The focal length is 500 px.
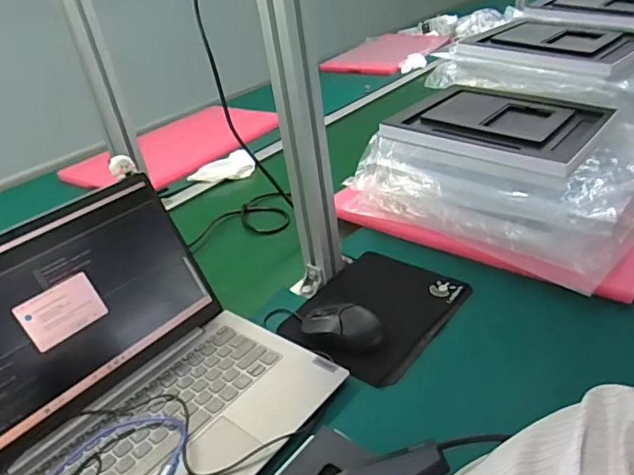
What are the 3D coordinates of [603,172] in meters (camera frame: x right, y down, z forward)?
(0.392, -0.089, 0.662)

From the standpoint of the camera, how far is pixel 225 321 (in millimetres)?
672

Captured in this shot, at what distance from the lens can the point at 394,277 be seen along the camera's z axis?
71.8 cm

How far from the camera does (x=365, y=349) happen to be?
1.945 feet

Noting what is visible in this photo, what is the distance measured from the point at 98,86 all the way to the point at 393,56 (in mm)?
1169

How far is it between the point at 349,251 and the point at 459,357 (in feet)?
0.875

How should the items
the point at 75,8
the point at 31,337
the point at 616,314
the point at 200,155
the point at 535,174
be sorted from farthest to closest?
1. the point at 200,155
2. the point at 75,8
3. the point at 535,174
4. the point at 616,314
5. the point at 31,337

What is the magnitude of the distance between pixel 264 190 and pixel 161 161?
265mm

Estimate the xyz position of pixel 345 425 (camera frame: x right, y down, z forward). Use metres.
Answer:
(0.030, 0.196, 0.517)

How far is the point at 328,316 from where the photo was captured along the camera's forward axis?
628 mm

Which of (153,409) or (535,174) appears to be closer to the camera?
(153,409)

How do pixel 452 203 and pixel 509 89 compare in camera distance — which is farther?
pixel 509 89

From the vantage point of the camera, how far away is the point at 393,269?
74.1 cm

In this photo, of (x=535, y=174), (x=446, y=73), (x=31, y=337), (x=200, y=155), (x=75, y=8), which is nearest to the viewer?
(x=31, y=337)

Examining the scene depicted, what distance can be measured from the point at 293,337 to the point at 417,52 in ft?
4.713

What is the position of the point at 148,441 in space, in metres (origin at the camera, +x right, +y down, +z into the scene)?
(-0.169, 0.207, 0.521)

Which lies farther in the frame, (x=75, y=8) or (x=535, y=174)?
(x=75, y=8)

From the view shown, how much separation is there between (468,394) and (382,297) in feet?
0.605

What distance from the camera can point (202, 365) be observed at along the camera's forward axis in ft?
1.985

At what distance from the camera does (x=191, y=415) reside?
0.539 meters

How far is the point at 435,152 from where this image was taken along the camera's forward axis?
0.776m

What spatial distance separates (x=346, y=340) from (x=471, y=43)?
730 mm

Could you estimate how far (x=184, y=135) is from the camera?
1.136 metres
